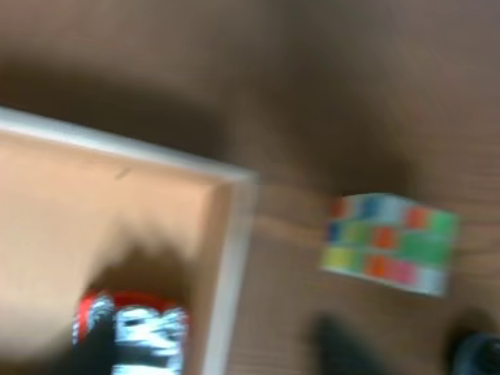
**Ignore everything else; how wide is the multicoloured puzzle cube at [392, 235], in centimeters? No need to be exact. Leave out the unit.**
6

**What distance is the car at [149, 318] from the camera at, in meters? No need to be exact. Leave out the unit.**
0.27

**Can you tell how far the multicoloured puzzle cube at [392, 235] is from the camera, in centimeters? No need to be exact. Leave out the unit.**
28

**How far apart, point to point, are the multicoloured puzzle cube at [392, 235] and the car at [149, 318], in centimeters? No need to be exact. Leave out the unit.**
17

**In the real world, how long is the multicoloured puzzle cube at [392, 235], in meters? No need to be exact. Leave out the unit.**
0.08

